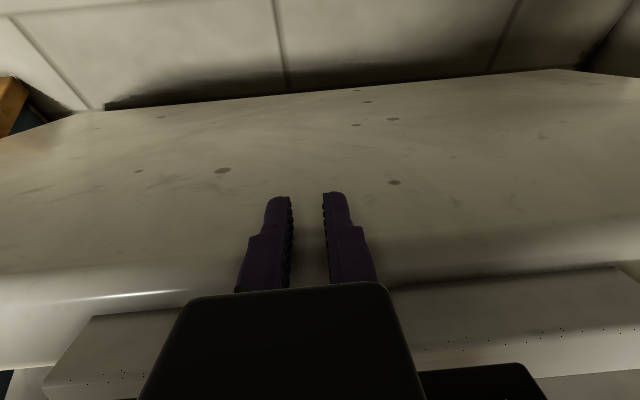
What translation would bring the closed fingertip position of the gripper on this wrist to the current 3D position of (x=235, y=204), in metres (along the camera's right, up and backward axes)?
(-0.045, 0.002, -0.032)

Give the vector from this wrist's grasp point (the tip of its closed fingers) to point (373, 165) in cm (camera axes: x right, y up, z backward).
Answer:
(4.5, 3.0, -7.1)

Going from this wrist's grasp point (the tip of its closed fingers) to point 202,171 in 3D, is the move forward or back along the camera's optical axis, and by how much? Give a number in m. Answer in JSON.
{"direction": "forward", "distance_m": 0.091}

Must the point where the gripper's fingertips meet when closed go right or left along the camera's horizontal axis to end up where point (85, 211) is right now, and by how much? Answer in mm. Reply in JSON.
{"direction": "left", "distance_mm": 142}

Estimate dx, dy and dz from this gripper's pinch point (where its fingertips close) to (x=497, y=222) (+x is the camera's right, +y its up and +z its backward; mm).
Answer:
(91, -6, 11)

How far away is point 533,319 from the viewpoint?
12.9 cm

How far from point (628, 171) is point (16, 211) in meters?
0.384

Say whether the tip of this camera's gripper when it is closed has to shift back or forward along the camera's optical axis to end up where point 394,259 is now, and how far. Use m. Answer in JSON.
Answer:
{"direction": "back", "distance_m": 0.020}

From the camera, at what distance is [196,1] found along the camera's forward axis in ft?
1.665

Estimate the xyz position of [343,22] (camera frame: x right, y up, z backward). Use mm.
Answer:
(39, 297, -556)

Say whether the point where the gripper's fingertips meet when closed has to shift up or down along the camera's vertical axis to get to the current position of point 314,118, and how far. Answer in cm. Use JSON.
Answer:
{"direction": "up", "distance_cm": 10.2}

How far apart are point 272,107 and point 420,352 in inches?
16.88

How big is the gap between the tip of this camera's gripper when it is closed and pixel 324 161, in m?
0.095

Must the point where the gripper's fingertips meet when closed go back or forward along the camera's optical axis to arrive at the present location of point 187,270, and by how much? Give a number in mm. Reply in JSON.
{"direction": "back", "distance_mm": 19}

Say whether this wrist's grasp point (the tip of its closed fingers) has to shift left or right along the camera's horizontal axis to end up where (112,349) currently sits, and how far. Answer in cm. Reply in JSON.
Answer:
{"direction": "left", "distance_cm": 7.7}

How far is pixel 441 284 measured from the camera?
0.494 feet

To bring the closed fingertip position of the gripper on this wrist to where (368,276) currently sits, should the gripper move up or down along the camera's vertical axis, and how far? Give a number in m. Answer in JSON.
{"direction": "down", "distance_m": 0.019}

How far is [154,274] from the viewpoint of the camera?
0.149m

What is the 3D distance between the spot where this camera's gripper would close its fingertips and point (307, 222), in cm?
0.9

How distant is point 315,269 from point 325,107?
1.131 ft
